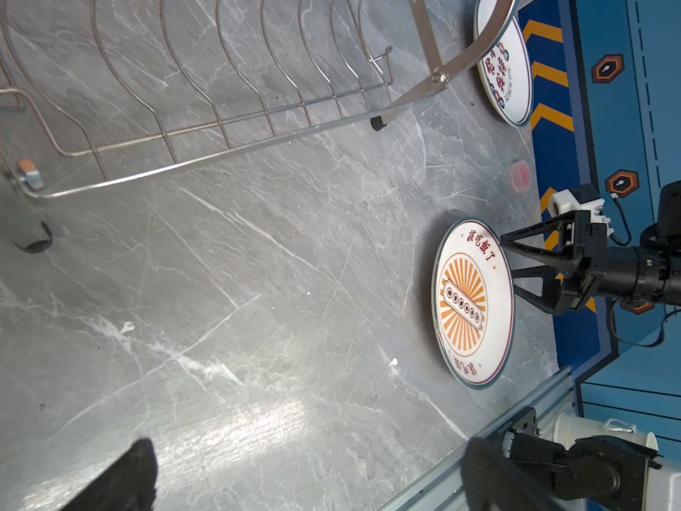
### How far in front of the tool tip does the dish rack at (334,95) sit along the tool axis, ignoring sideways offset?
about 28.3 centimeters

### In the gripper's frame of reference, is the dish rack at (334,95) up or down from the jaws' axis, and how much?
9.8 centimeters up

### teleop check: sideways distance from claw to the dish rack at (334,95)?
2.6 centimeters right

